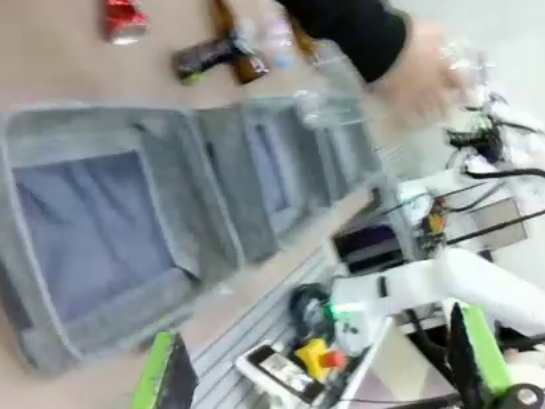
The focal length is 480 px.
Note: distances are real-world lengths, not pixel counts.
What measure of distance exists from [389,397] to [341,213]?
1.645 ft

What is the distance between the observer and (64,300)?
0.432 metres

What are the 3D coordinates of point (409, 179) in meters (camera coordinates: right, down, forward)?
(0.664, -0.120, 2.278)

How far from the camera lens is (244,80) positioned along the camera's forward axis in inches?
34.07

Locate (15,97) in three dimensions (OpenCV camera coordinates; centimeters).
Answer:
(-26.8, -11.0, 44.3)

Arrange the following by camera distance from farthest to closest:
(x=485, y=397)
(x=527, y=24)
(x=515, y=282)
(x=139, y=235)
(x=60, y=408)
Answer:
(x=527, y=24) → (x=515, y=282) → (x=139, y=235) → (x=60, y=408) → (x=485, y=397)

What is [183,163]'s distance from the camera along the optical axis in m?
0.593

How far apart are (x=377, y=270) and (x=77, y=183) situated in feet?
6.529

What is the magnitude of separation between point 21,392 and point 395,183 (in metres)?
2.055

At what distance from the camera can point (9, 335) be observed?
0.371m

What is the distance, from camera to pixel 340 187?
3.228 feet

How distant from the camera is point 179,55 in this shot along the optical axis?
2.284ft

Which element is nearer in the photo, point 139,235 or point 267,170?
point 139,235

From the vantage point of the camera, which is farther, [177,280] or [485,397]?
[177,280]

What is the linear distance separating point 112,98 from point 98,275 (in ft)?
0.737

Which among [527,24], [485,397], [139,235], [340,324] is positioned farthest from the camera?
[527,24]

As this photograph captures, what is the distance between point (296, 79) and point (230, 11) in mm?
325

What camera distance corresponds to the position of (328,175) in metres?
0.874

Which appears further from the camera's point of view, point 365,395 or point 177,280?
point 365,395

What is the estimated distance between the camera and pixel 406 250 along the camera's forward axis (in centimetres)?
219.9

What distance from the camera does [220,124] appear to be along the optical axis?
62.3 centimetres

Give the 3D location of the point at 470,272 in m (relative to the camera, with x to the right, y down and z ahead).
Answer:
(0.439, 0.153, 1.005)

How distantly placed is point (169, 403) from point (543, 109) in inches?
146.28
